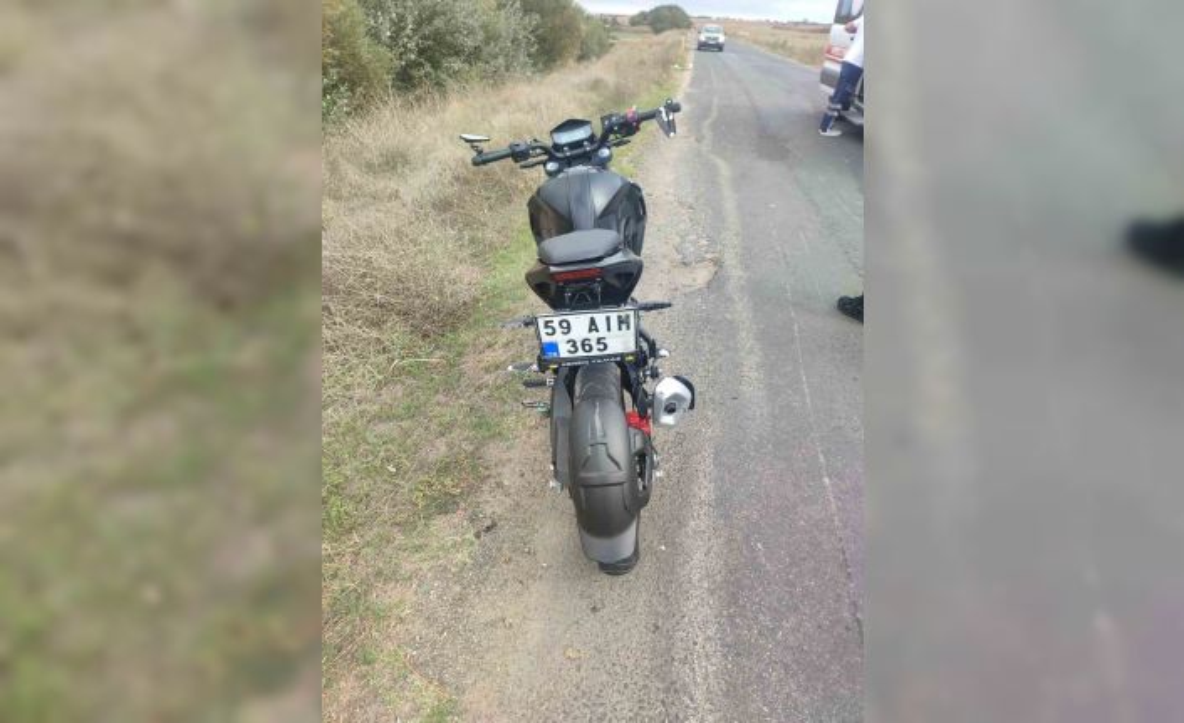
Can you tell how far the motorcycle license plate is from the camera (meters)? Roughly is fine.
1.8 m
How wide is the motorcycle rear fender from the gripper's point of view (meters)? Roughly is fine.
0.2 m
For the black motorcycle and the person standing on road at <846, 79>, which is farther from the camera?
the person standing on road
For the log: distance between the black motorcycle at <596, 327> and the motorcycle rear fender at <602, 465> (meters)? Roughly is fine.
0.4 m
